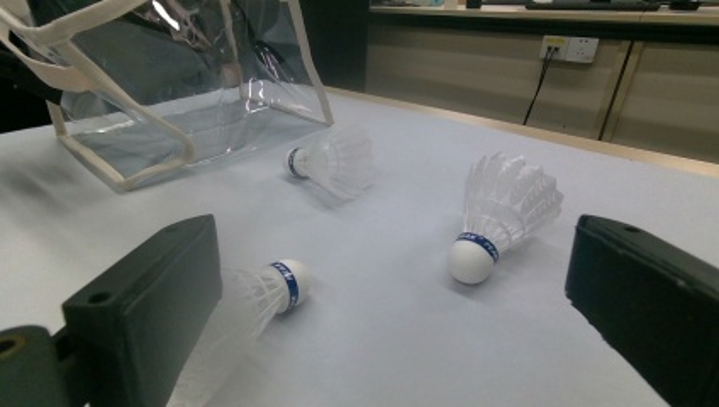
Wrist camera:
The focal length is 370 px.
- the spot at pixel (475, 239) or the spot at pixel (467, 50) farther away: The spot at pixel (467, 50)
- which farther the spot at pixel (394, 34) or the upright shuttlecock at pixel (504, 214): The spot at pixel (394, 34)
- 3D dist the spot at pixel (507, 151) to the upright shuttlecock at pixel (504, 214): 19 cm
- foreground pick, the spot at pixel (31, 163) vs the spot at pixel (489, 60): The spot at pixel (31, 163)
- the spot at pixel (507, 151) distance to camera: 38 cm
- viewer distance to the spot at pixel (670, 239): 25 cm
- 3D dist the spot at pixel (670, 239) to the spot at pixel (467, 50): 144 cm
